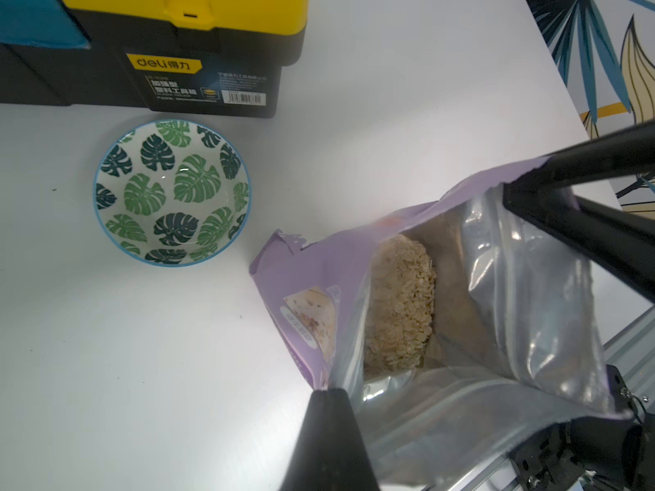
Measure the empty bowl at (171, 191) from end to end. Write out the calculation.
Real size: about 12.3 cm
Edge pixels: (171, 119), (171, 266)
Size in pixels = 266 - 119 = 147 px
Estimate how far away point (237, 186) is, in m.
0.267
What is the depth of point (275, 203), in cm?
30.9
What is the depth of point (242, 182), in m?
0.257
